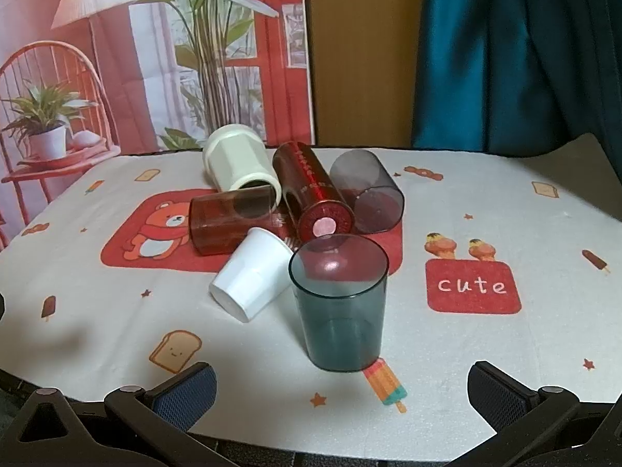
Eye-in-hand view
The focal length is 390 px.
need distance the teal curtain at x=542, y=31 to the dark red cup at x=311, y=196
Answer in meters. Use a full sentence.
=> The distance separating the teal curtain at x=542, y=31 and the dark red cup at x=311, y=196 is roughly 0.380 meters.
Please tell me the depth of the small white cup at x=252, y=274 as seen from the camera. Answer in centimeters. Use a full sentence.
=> The small white cup at x=252, y=274 lies at roughly 32.1 centimeters from the camera.
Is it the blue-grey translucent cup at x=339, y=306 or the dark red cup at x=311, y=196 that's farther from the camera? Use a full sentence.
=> Of the blue-grey translucent cup at x=339, y=306 and the dark red cup at x=311, y=196, the one with the larger depth is the dark red cup.
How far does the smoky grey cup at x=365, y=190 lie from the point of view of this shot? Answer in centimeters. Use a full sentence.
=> The range from the camera to the smoky grey cup at x=365, y=190 is 40.0 centimeters.
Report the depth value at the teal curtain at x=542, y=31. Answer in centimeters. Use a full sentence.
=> The camera is separated from the teal curtain at x=542, y=31 by 39.1 centimeters.
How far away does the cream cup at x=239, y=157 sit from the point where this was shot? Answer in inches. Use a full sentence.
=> The estimated depth of the cream cup at x=239, y=157 from the camera is 17.5 inches.
